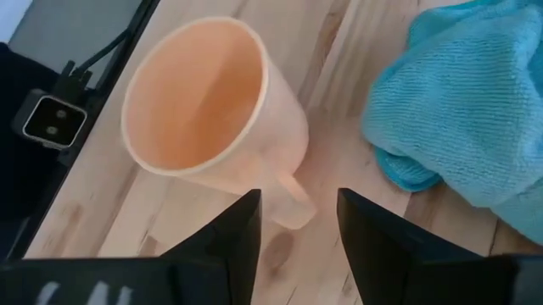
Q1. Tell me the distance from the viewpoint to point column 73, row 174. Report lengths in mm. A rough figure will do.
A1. 286

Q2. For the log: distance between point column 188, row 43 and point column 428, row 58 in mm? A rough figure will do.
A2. 133

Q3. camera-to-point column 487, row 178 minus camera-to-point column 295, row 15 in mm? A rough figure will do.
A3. -111

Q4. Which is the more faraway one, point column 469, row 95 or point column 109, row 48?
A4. point column 109, row 48

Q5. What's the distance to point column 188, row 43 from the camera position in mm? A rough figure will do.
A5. 154

